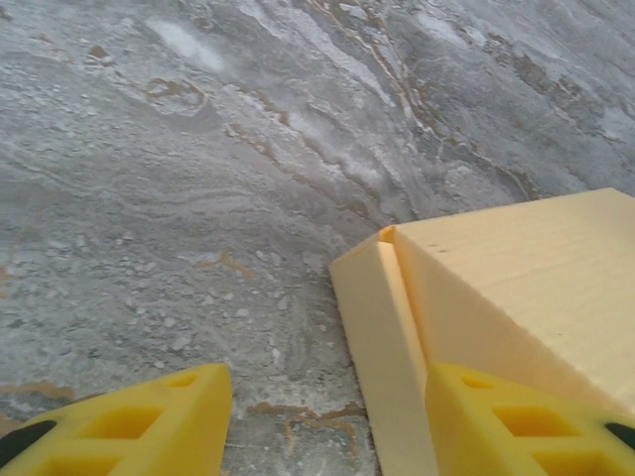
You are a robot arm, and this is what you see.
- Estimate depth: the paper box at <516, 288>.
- About 10.5 cm.
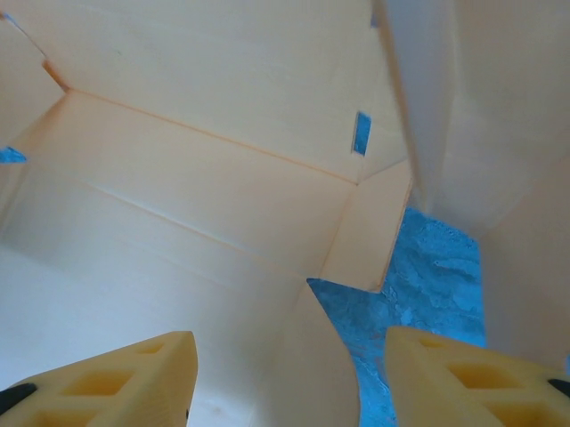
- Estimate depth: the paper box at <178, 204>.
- About 14.5 cm.
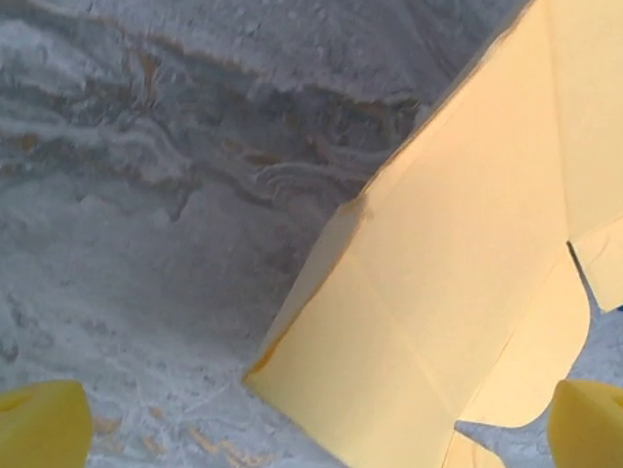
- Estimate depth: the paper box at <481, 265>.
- About 18.3 cm.
